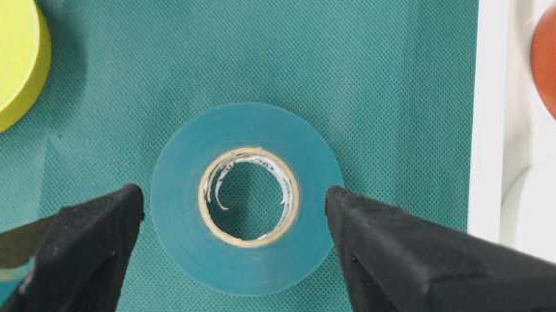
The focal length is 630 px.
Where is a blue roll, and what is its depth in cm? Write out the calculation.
Pixel: (262, 134)
Endpoints: (228, 293), (260, 103)
Size in pixels = √((260 − 228)² + (293 − 103)²) = 193 px
Actual size ≈ 7.1 cm
Distance = focal length × actual size / size in pixels = 630 × 7.1 / 193 = 23.2 cm
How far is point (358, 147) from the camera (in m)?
0.253
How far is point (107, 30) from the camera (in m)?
0.251
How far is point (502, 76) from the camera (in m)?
0.215
